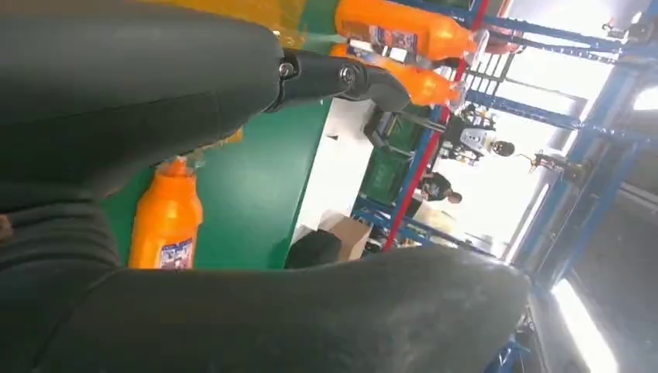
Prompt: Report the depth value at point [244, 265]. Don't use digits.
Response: seventy-six centimetres

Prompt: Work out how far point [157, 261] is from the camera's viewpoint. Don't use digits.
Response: forty centimetres

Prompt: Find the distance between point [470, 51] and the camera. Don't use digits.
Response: sixty-four centimetres

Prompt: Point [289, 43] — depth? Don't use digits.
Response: fifty-eight centimetres

